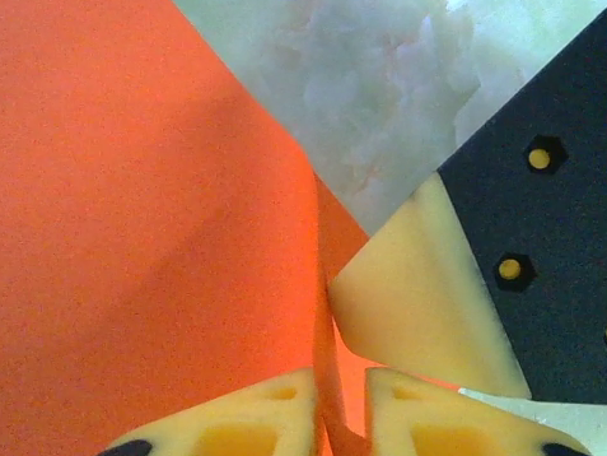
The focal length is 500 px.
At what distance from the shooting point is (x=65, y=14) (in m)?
0.12

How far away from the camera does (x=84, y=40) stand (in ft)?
0.40

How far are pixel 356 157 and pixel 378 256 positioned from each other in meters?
0.06

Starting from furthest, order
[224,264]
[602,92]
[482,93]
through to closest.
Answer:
[482,93], [224,264], [602,92]

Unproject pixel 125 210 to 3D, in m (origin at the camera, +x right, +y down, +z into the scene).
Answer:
(-0.041, -0.004, 0.119)

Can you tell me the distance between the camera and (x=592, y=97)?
0.07 metres

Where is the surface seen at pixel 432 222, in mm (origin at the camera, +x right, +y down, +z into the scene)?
(20, -1, 75)

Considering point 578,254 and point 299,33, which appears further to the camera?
point 299,33

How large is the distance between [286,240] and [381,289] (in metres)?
0.05

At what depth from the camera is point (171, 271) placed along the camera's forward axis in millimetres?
121

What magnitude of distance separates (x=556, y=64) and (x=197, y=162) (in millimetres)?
86

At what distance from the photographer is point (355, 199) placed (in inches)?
5.53

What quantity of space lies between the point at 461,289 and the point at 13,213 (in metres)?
0.10

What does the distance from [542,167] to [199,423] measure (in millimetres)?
62

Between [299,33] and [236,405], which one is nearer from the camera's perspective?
[236,405]

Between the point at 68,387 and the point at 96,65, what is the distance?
0.07m

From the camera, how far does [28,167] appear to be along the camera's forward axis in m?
0.11

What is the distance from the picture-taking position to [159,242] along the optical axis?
0.12 m

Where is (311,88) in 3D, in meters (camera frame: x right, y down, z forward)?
(0.002, -0.040, 0.141)

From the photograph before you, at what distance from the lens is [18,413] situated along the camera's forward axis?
0.11 m

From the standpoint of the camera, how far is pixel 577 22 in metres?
0.19

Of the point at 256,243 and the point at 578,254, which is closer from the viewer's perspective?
the point at 578,254

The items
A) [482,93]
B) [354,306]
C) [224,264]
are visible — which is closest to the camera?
[354,306]
